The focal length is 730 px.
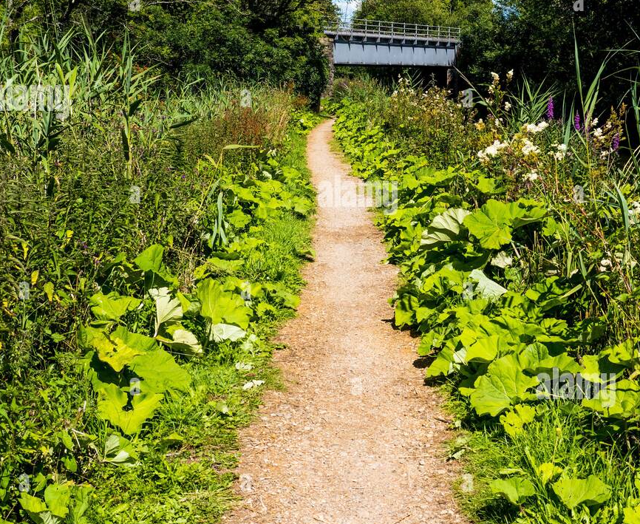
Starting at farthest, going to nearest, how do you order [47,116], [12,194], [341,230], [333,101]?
[333,101] > [341,230] > [47,116] > [12,194]

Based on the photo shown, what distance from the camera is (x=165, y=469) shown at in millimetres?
3994

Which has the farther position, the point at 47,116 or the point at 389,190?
the point at 389,190

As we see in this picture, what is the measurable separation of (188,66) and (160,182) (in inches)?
737

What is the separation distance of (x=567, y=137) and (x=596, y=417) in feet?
9.20

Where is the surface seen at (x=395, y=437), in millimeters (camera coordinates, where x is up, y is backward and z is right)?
(-1060, -4478, 462)

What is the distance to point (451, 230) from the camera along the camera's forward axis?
6.35 m

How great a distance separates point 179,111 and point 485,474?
662 cm

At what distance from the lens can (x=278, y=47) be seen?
30023 millimetres

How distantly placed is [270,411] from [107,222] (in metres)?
1.70

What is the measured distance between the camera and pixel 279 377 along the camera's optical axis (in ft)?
17.5

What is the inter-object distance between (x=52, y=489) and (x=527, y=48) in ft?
132

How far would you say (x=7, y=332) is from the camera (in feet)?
12.0

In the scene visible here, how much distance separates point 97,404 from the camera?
4.17 metres

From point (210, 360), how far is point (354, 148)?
11.8m

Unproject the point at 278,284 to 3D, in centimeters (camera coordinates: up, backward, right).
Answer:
(-21, -708, -39)

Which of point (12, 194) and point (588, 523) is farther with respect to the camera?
point (12, 194)

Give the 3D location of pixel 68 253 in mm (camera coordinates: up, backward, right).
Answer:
(54, -4727, -1587)

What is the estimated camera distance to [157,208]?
633cm

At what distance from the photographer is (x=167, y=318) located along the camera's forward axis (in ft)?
17.1

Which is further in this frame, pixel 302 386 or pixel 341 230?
pixel 341 230

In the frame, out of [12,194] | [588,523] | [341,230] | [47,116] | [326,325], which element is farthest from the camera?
[341,230]

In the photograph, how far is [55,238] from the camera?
4381mm
